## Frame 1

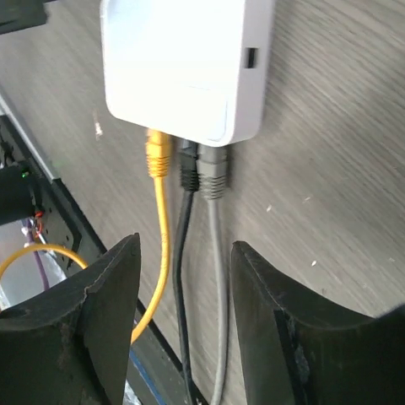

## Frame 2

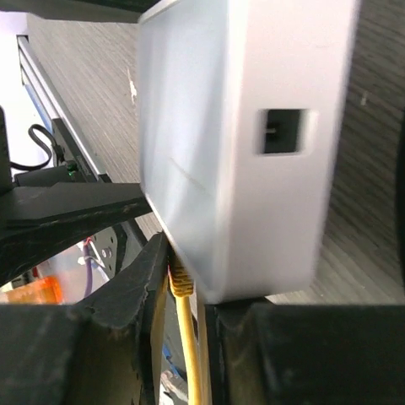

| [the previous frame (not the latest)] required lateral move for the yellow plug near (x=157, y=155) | Left. |
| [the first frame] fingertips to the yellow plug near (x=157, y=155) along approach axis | 3.2 inches. |
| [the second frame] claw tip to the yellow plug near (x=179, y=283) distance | 1.0 inches. |
